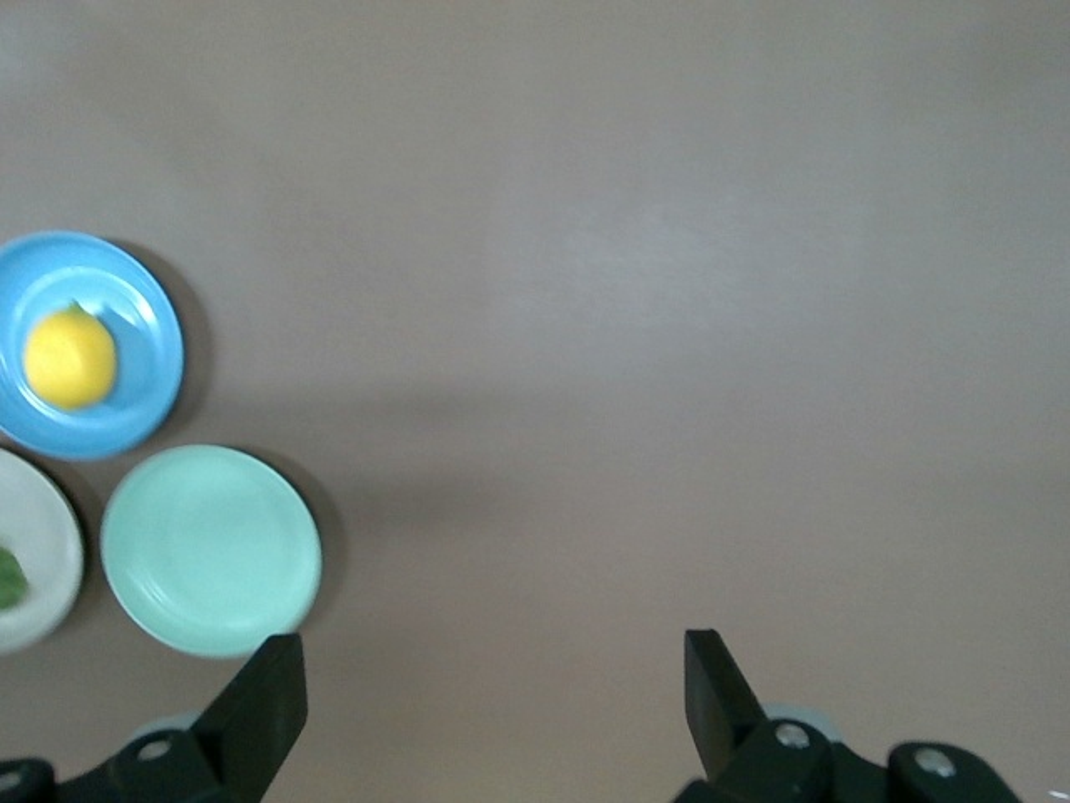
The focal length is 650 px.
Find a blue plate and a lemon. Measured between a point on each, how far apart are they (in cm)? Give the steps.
Blue plate: at (144, 318), depth: about 57.3 cm
Lemon: at (69, 360), depth: about 52.8 cm
Difference in the image plane: about 5.3 cm
Depth difference = 57.3 - 52.8 = 4.5 cm
Total distance = sqrt(difference in the image plane^2 + depth difference^2) = sqrt(5.3^2 + 4.5^2) = 7.0 cm
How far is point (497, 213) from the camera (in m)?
0.57
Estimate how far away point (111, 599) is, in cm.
61.9
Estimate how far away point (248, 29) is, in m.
0.55
